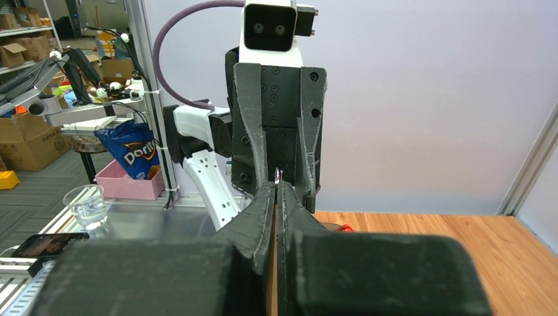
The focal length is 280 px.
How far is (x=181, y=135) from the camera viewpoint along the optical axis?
0.559m

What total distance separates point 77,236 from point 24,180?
2.292 metres

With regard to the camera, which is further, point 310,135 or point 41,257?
point 41,257

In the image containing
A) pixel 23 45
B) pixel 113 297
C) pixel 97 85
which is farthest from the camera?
pixel 23 45

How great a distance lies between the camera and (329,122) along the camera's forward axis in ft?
2.438

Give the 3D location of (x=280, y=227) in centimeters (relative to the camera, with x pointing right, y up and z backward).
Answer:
(0.1, -2.3, -9.0)

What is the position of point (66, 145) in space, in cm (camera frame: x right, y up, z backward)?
(-208.8, 11.1, -279.0)

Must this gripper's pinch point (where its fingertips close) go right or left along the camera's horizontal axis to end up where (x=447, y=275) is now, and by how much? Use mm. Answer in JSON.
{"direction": "right", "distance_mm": 25}

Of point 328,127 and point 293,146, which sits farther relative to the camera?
point 328,127

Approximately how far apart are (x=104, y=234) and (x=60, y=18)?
4.916 metres

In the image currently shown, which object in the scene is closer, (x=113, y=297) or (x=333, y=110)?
(x=113, y=297)

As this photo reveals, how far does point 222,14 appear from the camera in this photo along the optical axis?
628 mm

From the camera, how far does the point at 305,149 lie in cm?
19.1

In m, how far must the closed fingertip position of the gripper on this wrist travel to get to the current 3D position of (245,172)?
0.084

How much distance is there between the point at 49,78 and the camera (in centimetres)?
56.7

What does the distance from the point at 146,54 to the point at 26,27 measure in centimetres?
487.6

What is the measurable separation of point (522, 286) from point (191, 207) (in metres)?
0.830

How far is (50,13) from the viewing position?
4.055 metres

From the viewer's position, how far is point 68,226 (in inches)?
29.16

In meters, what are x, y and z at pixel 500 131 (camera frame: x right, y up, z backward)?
(0.593, 0.066, -0.739)

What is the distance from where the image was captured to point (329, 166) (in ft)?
2.645

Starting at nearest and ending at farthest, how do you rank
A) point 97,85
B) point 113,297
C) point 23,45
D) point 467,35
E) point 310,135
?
point 113,297 < point 310,135 < point 467,35 < point 97,85 < point 23,45

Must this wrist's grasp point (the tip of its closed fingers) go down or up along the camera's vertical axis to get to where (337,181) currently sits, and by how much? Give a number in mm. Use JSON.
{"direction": "down", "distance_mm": 55}

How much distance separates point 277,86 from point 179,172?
2.200ft

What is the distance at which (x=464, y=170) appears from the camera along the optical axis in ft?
2.621

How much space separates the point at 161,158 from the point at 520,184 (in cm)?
102.6

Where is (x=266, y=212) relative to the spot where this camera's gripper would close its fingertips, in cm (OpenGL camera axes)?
(0.3, -0.2, 4.8)
